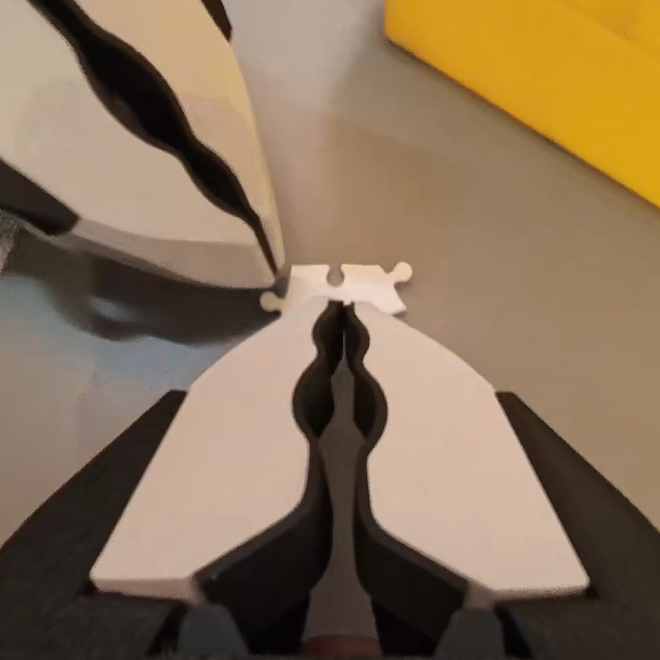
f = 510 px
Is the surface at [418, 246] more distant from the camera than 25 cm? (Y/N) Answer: N.
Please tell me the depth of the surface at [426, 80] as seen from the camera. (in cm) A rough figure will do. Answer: 17 cm.
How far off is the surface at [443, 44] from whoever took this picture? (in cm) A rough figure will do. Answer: 16 cm.
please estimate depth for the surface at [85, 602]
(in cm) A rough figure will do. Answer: 6 cm.
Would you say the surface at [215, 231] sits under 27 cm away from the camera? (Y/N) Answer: Y.
